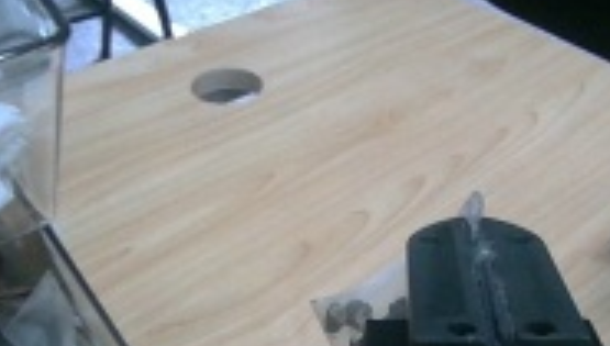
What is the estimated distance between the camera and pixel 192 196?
16.89 inches

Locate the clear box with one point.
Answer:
(57, 44)

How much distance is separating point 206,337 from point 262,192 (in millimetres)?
111

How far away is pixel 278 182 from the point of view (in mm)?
437

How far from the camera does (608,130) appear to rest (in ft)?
1.573

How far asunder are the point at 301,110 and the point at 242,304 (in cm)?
17.9

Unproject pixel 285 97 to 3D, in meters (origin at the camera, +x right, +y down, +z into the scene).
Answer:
(-0.012, -0.051, 0.513)

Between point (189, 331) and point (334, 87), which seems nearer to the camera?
point (189, 331)

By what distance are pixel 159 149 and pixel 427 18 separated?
0.268 meters

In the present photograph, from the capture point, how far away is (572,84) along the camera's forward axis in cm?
52.9

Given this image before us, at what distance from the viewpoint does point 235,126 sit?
486 mm

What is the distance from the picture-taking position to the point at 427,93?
0.518m

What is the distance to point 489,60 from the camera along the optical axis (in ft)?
1.823

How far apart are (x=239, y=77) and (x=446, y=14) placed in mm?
197

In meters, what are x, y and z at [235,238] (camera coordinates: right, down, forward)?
(-0.036, 0.037, 0.399)

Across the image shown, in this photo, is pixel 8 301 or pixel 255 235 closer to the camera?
pixel 8 301

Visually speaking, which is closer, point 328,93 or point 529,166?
point 529,166

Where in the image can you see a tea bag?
(354,321)

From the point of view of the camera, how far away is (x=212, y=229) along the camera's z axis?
0.406 metres
